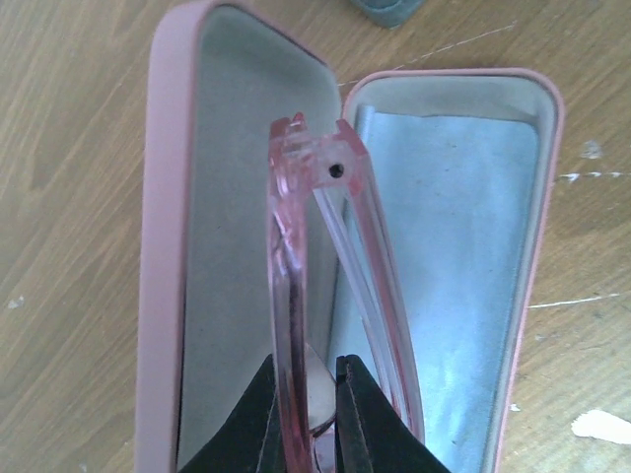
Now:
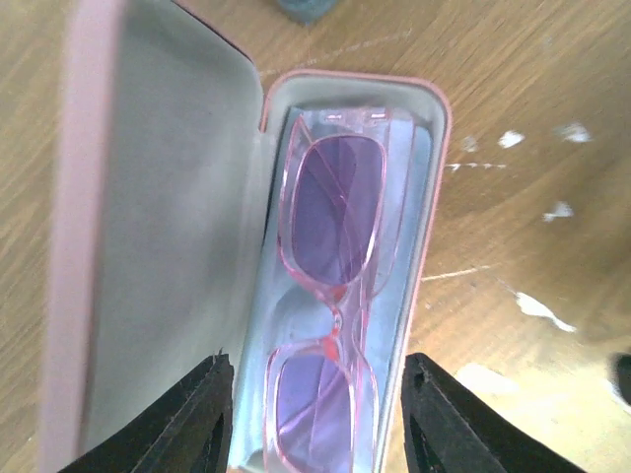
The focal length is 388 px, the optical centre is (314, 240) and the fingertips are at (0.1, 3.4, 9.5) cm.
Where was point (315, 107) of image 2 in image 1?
[398, 110]
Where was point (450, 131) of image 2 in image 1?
[562, 127]
